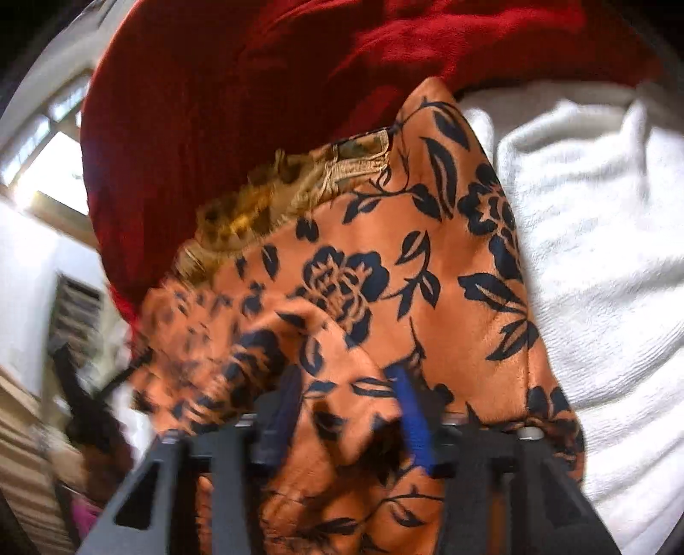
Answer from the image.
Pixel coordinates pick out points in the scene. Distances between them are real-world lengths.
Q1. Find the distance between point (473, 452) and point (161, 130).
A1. 45.8cm

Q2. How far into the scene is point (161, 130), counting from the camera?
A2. 24.9cm

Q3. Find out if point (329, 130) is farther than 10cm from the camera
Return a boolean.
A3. true

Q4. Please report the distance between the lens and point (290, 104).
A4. 21.1cm

